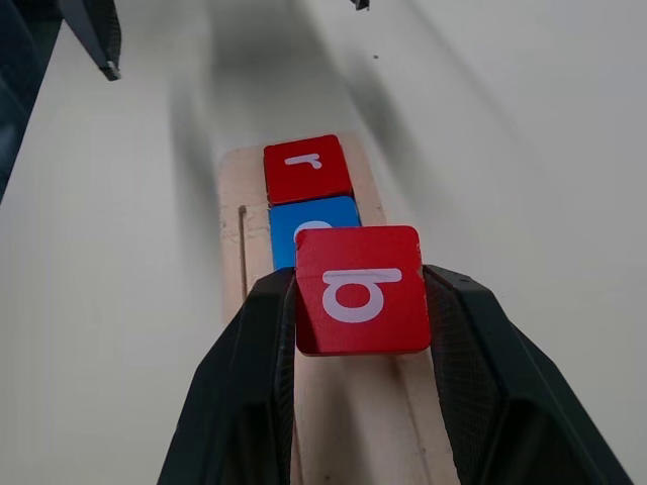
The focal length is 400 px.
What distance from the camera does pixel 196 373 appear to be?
0.213ft

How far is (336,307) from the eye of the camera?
92mm

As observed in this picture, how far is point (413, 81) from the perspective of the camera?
192 millimetres

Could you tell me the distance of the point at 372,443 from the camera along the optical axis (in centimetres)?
10.7

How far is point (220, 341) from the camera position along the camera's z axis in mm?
70

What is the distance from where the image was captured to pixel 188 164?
173 millimetres

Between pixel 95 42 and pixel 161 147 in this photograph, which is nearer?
pixel 95 42

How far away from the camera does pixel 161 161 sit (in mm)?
176

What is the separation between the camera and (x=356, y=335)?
89mm

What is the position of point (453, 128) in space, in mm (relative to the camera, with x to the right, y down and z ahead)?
(59, -49, 173)

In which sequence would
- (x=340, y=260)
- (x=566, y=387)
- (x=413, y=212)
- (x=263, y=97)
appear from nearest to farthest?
1. (x=566, y=387)
2. (x=340, y=260)
3. (x=413, y=212)
4. (x=263, y=97)

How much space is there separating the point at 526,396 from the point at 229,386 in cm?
4.4

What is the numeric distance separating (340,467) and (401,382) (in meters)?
0.028

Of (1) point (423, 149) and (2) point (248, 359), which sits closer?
(2) point (248, 359)

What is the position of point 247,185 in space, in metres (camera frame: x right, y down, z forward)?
(-0.028, -0.022, 0.156)

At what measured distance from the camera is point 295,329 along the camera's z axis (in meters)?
0.090

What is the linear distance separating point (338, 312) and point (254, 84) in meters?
0.148

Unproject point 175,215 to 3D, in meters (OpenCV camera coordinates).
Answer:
(-0.057, -0.010, 0.159)

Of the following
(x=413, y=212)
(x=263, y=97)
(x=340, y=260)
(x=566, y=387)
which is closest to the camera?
(x=566, y=387)

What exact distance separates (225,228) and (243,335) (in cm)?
8.3

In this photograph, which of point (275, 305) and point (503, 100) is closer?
point (275, 305)

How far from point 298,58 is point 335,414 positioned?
17.4 centimetres

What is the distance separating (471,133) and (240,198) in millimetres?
102
